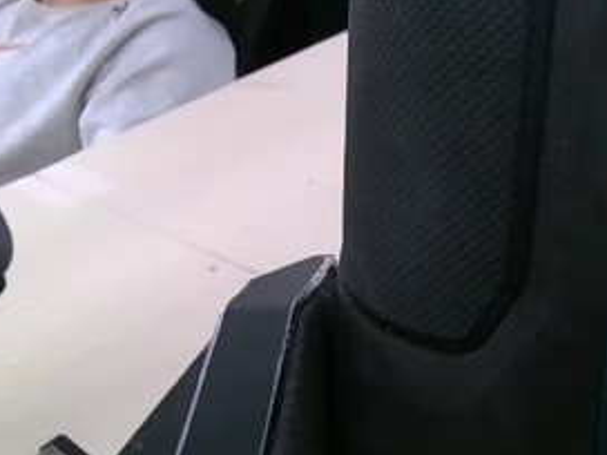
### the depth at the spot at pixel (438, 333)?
Depth: 7.1cm.

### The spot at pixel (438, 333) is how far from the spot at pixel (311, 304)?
It comes to 1.5cm.

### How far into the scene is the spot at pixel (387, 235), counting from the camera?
Depth: 7.3cm.

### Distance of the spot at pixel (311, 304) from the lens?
It's about 8.1cm away.

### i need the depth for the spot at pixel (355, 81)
Approximately 7.3cm.

